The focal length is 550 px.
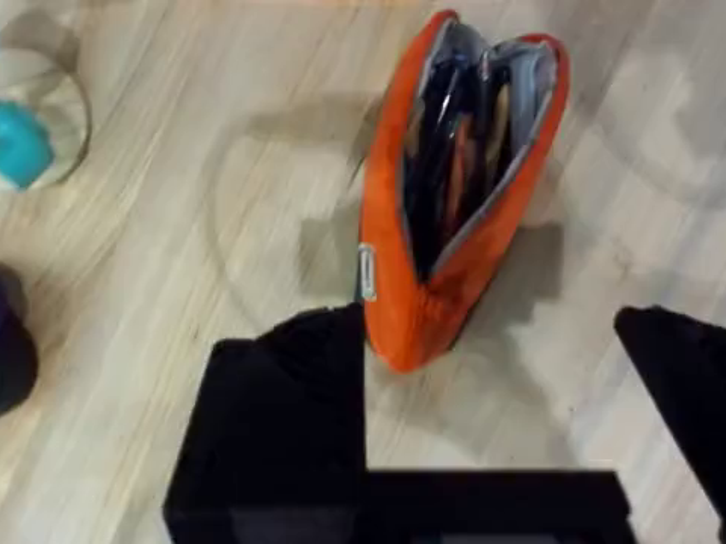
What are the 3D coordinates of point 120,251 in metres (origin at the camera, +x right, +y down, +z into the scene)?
(-0.181, -0.015, 0.412)

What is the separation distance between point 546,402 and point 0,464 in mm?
428

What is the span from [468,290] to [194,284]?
0.669 feet

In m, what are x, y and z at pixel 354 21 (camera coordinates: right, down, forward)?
(-0.006, -0.176, 0.390)

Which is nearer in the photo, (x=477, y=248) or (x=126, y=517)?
(x=477, y=248)

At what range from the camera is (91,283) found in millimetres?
416

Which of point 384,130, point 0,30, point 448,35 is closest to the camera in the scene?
point 384,130

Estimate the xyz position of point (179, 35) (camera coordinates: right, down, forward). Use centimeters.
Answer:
(-13.1, -16.8, 39.4)

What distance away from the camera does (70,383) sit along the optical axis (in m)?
0.425

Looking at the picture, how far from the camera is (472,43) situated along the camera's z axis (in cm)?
34.8

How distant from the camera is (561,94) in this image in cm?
31.1

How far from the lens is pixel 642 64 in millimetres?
389

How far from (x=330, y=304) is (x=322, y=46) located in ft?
0.610

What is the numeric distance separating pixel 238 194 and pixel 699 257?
0.342 metres

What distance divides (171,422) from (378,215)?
23.9 cm

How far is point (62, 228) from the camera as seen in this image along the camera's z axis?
412 millimetres

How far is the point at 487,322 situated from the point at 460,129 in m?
0.144

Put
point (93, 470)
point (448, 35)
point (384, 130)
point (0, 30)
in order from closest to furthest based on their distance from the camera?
point (384, 130), point (448, 35), point (0, 30), point (93, 470)

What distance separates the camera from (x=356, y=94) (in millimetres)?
395

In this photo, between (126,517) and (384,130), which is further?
(126,517)

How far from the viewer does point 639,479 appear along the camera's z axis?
422 mm

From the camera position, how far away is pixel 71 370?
424mm
